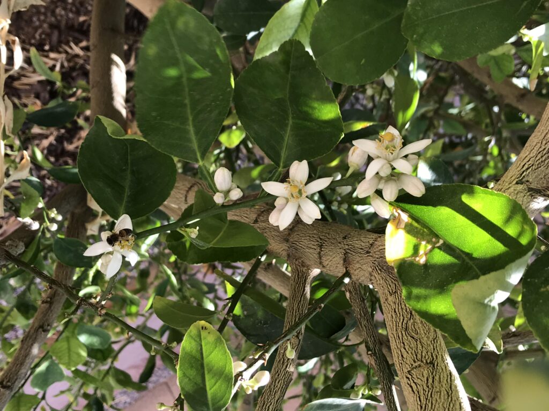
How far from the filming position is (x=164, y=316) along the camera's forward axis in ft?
1.20

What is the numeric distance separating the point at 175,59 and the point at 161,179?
0.09 m

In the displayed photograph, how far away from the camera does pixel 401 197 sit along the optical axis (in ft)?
0.89

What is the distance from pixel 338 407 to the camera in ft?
1.03

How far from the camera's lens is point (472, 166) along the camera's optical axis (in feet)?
3.20

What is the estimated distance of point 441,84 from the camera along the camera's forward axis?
3.16 ft

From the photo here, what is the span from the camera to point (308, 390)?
84 centimetres

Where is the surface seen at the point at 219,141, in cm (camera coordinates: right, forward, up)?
(-10, 79, 12)

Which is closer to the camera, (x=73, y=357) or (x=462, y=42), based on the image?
(x=462, y=42)

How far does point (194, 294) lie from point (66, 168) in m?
0.29

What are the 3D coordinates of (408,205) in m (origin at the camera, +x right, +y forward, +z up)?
(0.08, 0.25, 0.00)

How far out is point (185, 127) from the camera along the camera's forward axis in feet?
0.87

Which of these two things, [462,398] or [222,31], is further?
[222,31]

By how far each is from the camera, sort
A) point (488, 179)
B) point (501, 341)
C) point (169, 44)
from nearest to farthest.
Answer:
1. point (169, 44)
2. point (501, 341)
3. point (488, 179)

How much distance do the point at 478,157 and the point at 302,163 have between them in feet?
2.89

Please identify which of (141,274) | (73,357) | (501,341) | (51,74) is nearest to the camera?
(501,341)

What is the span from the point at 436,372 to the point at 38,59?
0.63 meters

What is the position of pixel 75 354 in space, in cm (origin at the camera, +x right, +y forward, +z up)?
(-26, 54, -19)

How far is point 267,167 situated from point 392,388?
0.39 metres

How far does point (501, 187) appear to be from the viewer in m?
0.27

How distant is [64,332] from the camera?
561mm

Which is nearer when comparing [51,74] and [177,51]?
[177,51]

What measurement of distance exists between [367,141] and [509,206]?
0.09 m
